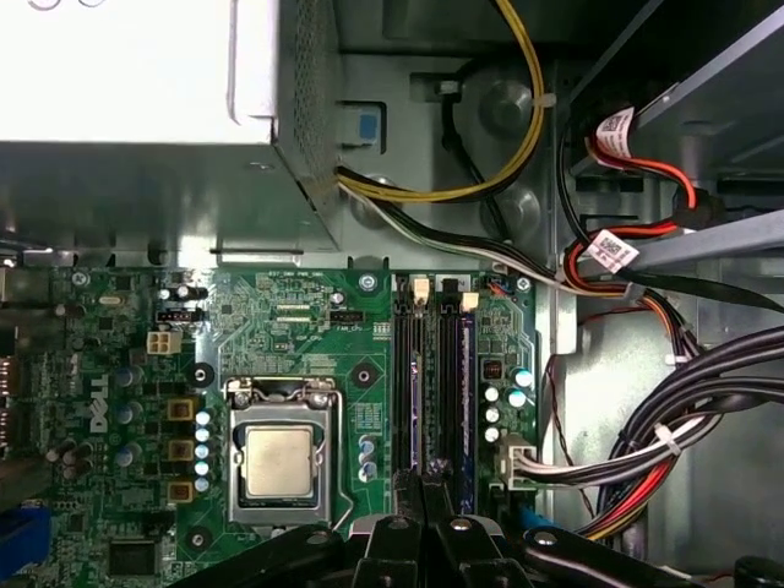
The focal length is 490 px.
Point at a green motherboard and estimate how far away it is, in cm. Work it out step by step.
Position in the image: (186, 395)
Opposite edges: (28, 428), (535, 428)
Apparent span = 535 − 28 = 507 px
Real span ≈ 23.3 cm
Depth = focal length × real span ÷ apparent span = 490 × 23.3 ÷ 507 = 22.5 cm
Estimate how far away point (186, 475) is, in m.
0.219
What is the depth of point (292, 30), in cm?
10.0
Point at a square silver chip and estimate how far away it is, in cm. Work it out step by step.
Position in the image: (278, 450)
Opposite edges: (278, 425), (278, 497)
Apparent span = 497 − 425 = 72 px
Real span ≈ 3.3 cm
Depth = focal length × real span ÷ apparent span = 490 × 3.3 ÷ 72 = 22.5 cm
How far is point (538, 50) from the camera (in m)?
0.229
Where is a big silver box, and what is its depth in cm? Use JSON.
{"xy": [169, 121], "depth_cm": 8.4}
